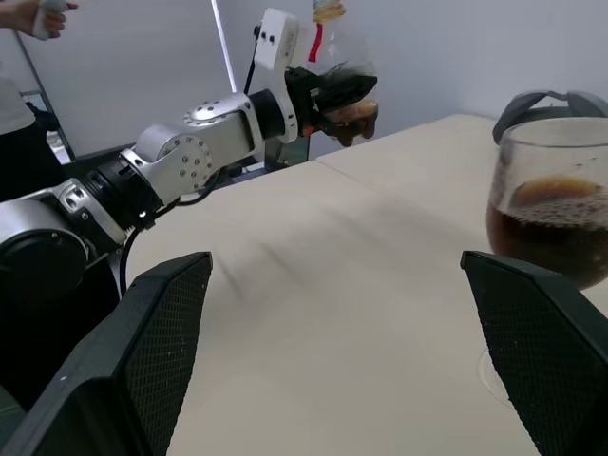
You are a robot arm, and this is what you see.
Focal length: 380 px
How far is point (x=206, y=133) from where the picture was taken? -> Approx. 323 mm.
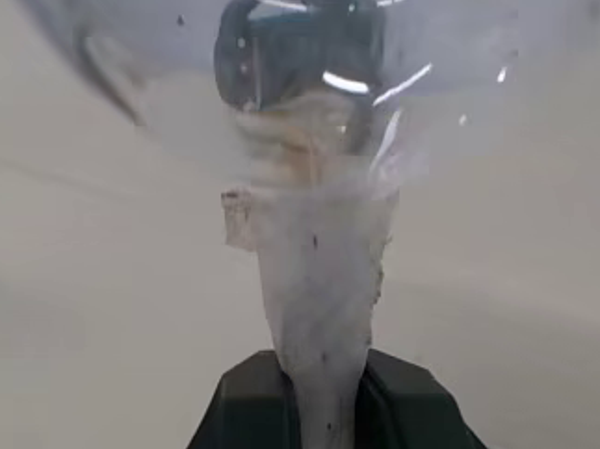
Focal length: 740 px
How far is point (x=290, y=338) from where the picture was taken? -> Approx. 82 mm.
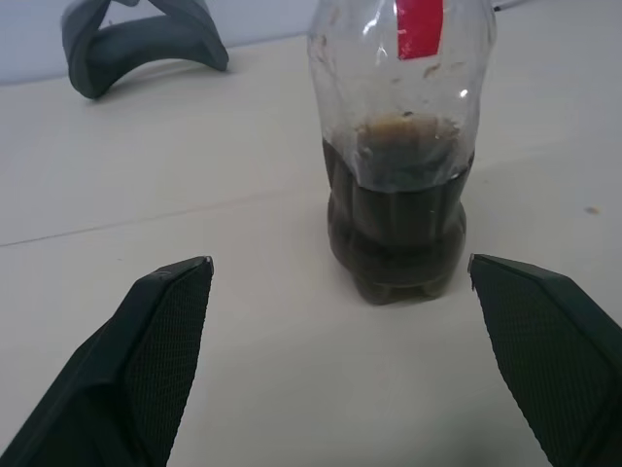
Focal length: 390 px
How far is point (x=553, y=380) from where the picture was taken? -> Approx. 69 mm.
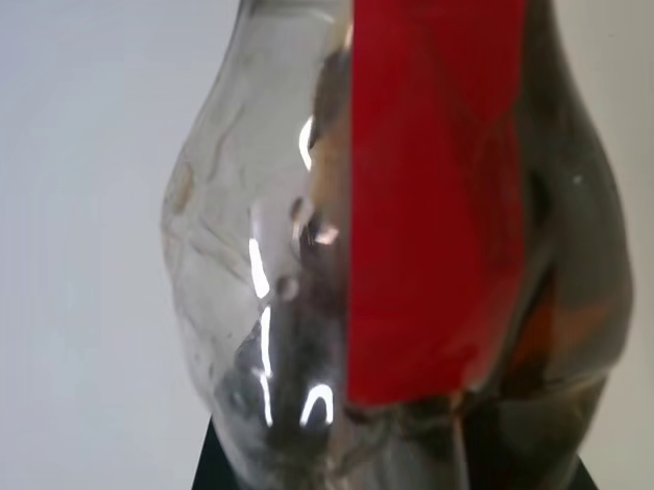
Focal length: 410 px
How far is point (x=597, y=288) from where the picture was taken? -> Approx. 164 mm.
